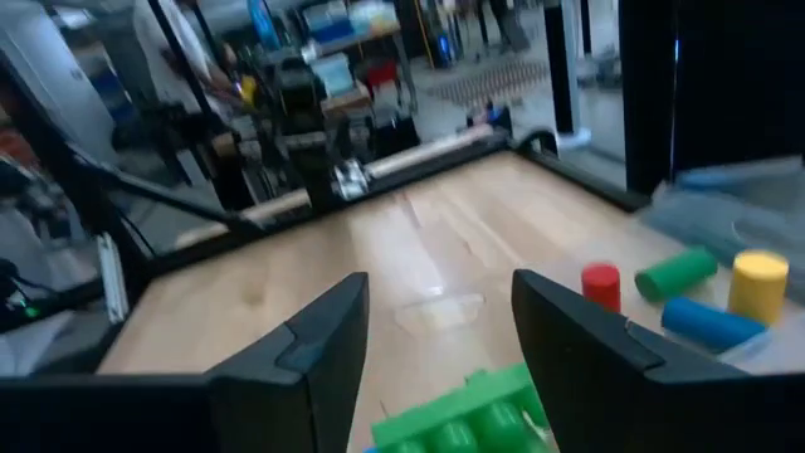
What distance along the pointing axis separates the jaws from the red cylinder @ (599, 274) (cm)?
~19.5 cm

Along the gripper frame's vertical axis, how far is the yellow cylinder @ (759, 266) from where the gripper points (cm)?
Down: 7.2 cm

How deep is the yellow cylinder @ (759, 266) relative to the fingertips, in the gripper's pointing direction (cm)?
~16.6 cm

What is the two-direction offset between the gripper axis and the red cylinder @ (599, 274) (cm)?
Right: 14.6 cm, down: 9.4 cm

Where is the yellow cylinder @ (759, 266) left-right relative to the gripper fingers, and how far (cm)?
Right: 24.5 cm

